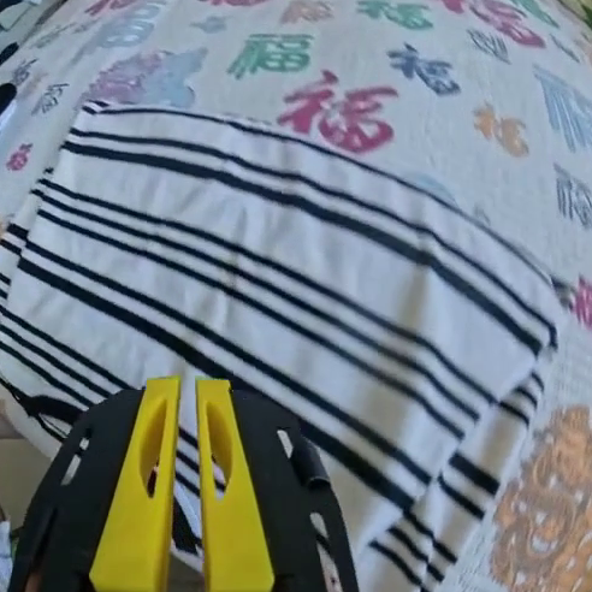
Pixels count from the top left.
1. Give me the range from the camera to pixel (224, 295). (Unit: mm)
Depth: 281 mm.
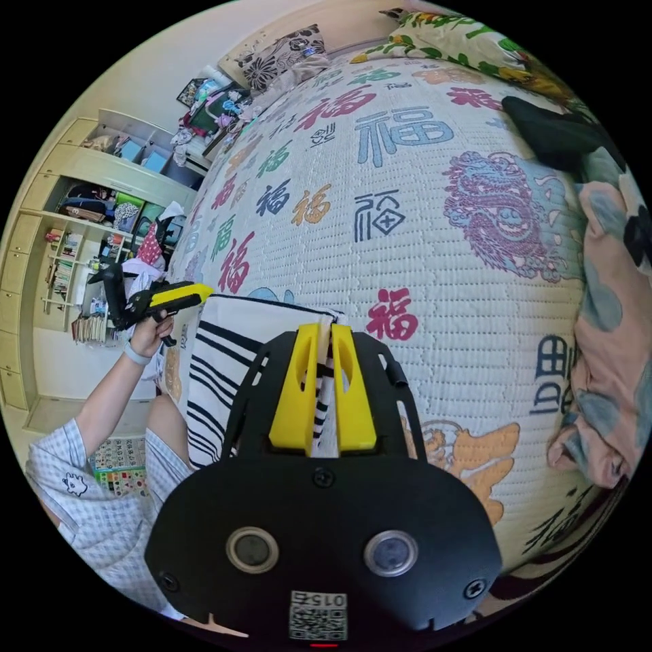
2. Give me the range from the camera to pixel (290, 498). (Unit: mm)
Depth: 39 mm.
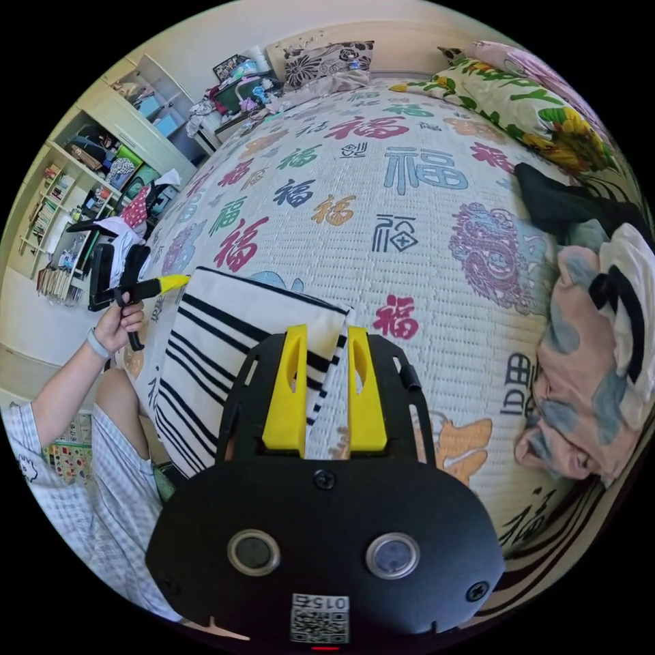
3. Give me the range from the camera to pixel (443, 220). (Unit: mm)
Depth: 215 mm.
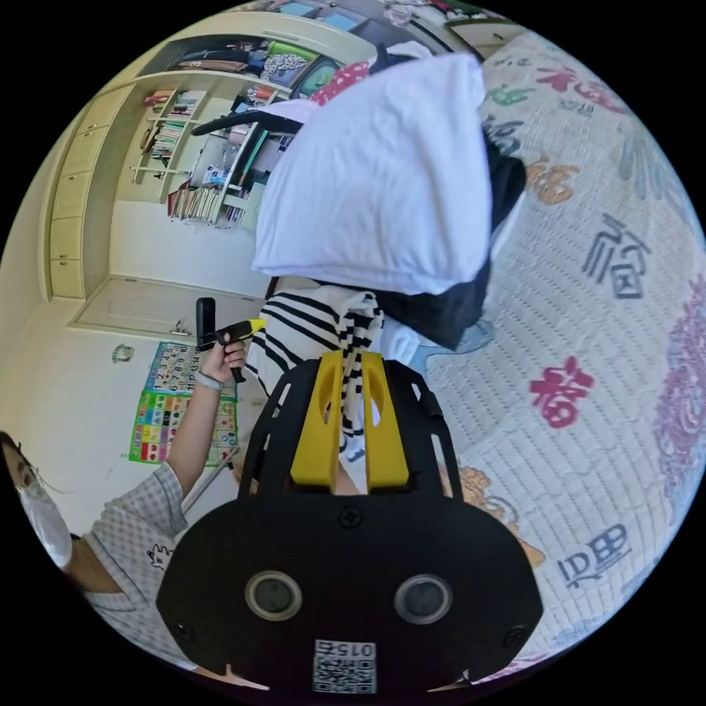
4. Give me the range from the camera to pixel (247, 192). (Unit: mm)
Depth: 1337 mm.
